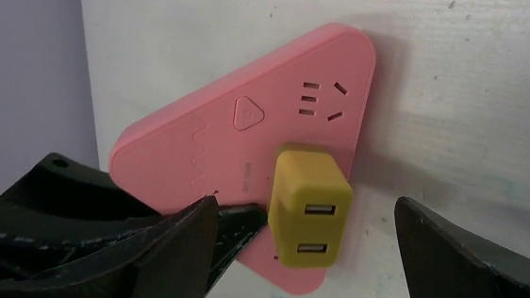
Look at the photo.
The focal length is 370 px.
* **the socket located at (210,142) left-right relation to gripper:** left
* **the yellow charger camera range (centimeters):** 14
